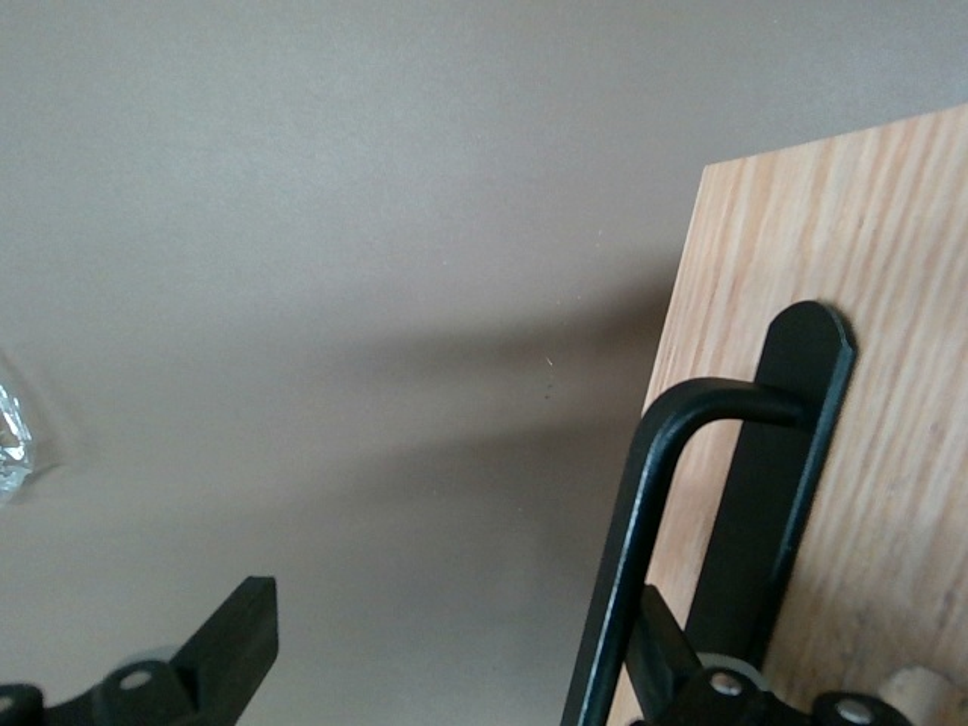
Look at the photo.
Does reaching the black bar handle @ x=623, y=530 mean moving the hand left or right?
Right.
